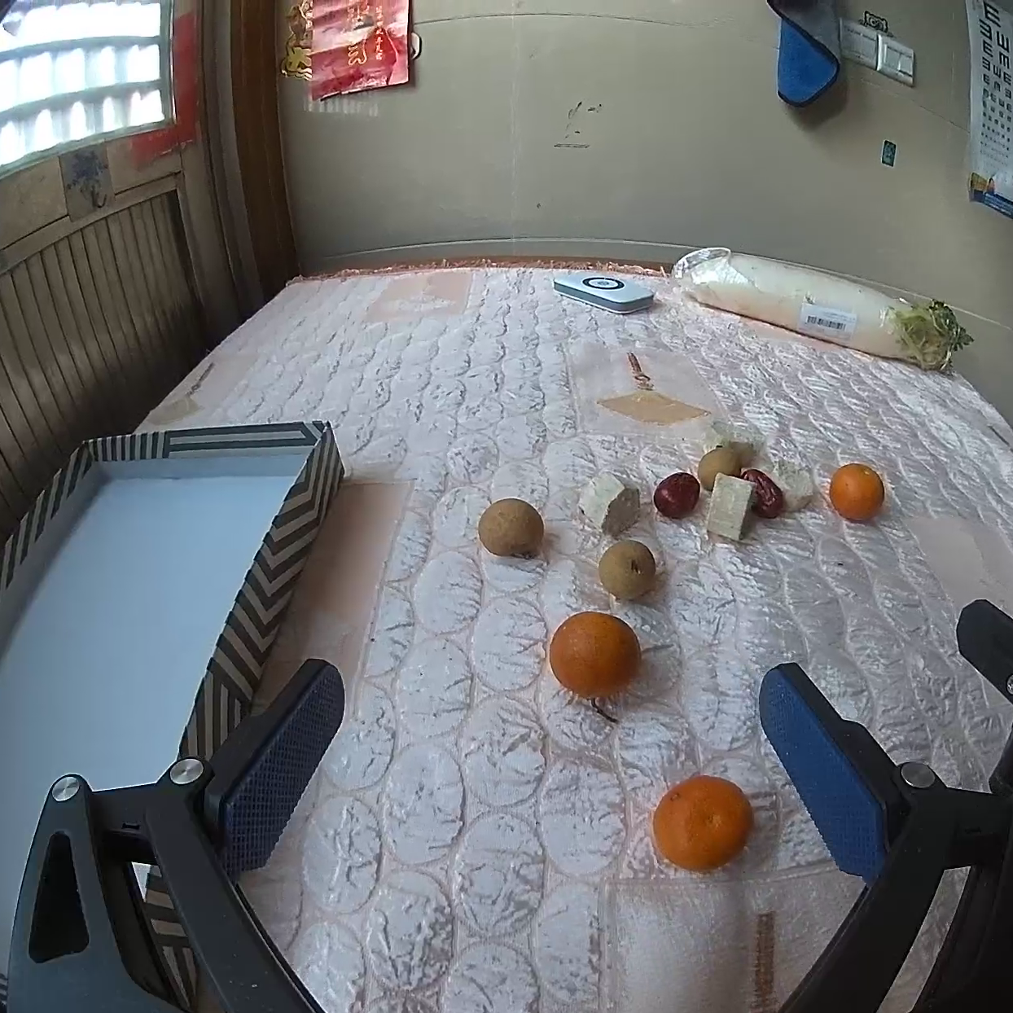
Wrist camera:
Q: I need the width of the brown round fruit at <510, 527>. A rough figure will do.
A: 0.03 m
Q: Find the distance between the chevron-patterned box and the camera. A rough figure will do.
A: 0.21 m
